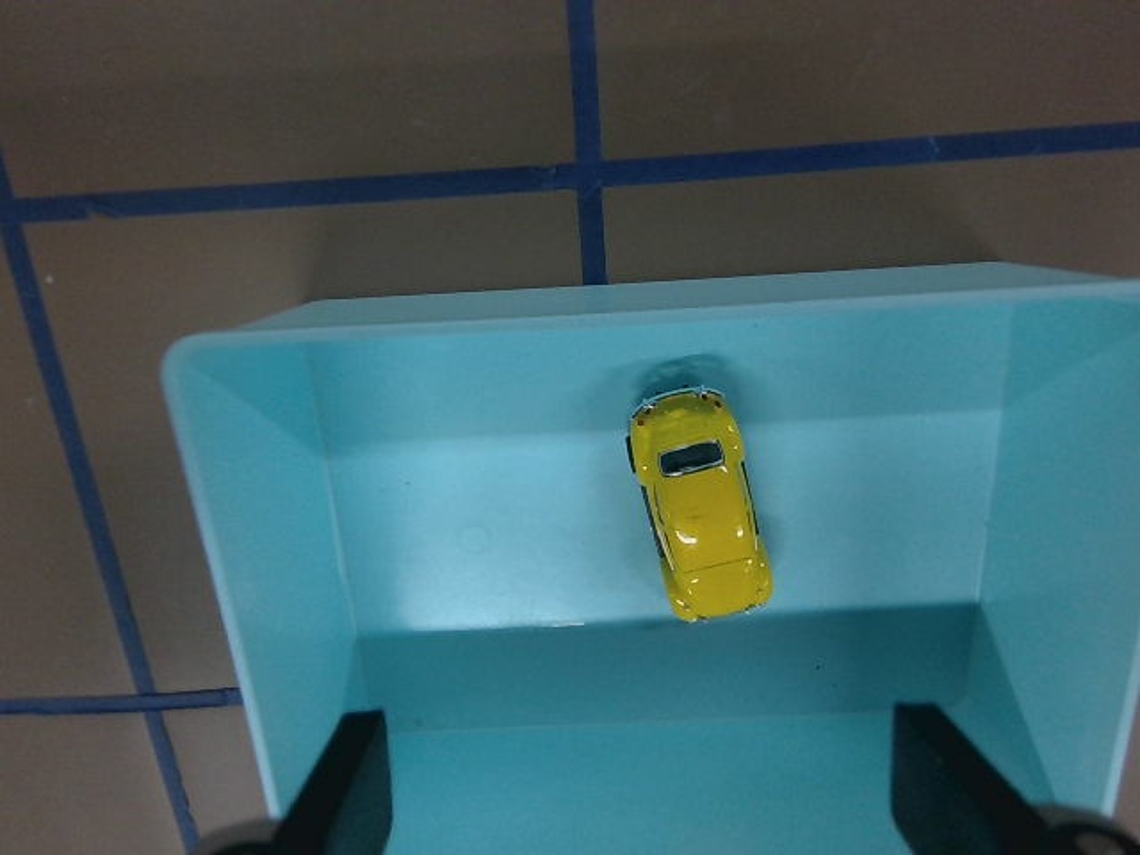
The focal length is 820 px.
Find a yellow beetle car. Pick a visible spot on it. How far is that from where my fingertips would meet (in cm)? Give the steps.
Where the fingertips would meet: at (636, 731), depth ≈ 16.0 cm
Yellow beetle car: at (683, 444), depth ≈ 33.1 cm
Ahead = object depth − fingertip depth = 33.1 − 16.0 = 17.1 cm
Right of the fingertips ≈ 3.0 cm
Down from the fingertips ≈ -5.1 cm
Straight-line distance = √(ahead² + right² + down²) = √(17.1² + 3.0² + (-5.1)²) = 18.1 cm
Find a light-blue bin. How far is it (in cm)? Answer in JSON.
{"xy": [417, 499], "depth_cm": 37.3}
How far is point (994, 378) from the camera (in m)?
0.350
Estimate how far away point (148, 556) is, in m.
0.389
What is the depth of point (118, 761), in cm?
42.8
